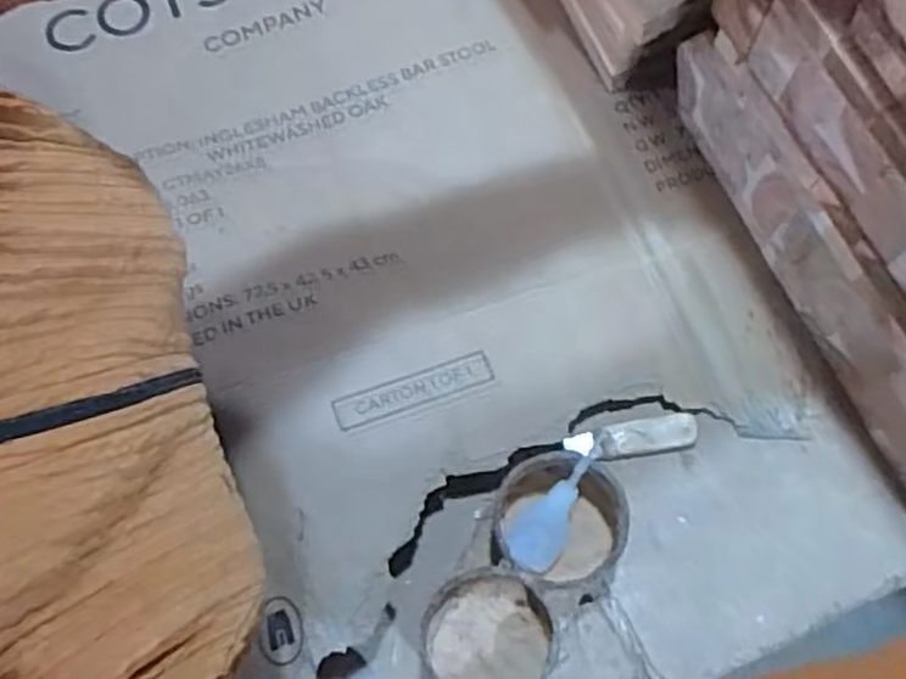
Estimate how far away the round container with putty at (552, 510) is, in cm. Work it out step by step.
Edge pixels: (504, 556), (618, 485)
Real span ≈ 8.5 cm
Apparent span = √((618 − 504)² + (556 − 485)²) = 134 px
Focal length ≈ 840 px
Distance = focal length × real span / apparent span = 840 × 8.5 / 134 = 53.3 cm
